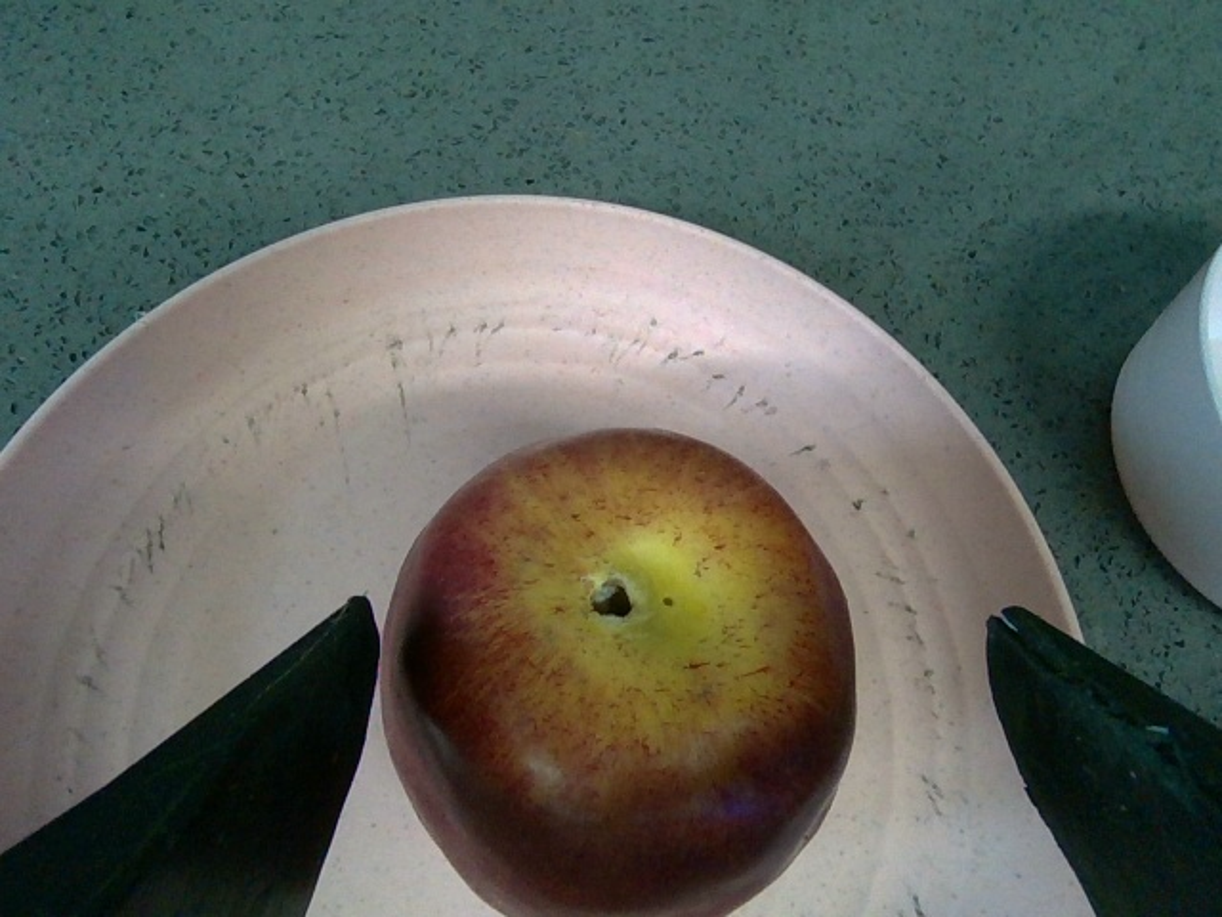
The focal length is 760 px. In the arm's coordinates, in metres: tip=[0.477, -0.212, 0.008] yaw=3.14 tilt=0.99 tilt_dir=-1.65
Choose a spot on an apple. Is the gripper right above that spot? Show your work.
Apple: pixel (621, 746)
Going straight down, the gripper lands at: (676, 629)
Error right in the image ≈ -0.008 m
Error up in the image ≈ -0.015 m
Image right, in the arm's axes = (cos(yaw), sin(yaw)) = (cos(3.14), sin(3.14)) = (-1.000, 0.002)
Image up, in the arm's axes = (-sin(yaw), cos(yaw)) = (-0.002, -1.000)
Move = error right × image right + error up × image up = -0.008 × (-1.000, 0.002) + (-0.015) × (-0.002, -1.000) = (0.008, 0.015) m
Goal = tip + move = (0.477, -0.212) + (0.008, 0.015) = (0.485, -0.197) m
Distance to move = √(0.008² + 0.015²) = 0.017 m
Lined up (within 0.02 m)? 0.017 < 0.02, so yes
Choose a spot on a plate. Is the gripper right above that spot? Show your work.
Plate: pixel (249, 440)
Going straight down, the gripper lands at: (676, 629)
Error right in the image ≈ -0.084 m
Error up in the image ≈ 0.057 m
Image right, in the arm's axes = (cos(yaw), sin(yaw)) = (cos(3.14), sin(3.14)) = (-1.000, 0.002)
Image up, in the arm's axes = (-sin(yaw), cos(yaw)) = (-0.002, -1.000)
Move = error right × image right + error up × image up = -0.084 × (-1.000, 0.002) + 0.057 × (-0.002, -1.000) = (0.084, -0.057) m
Goal = tip + move = (0.477, -0.212) + (0.084, -0.057) = (0.561, -0.269) m
Distance to move = √(0.084² + (-0.057)²) = 0.102 m
Lined up (within 0.02 m)? 0.102 ≥ 0.02, so no
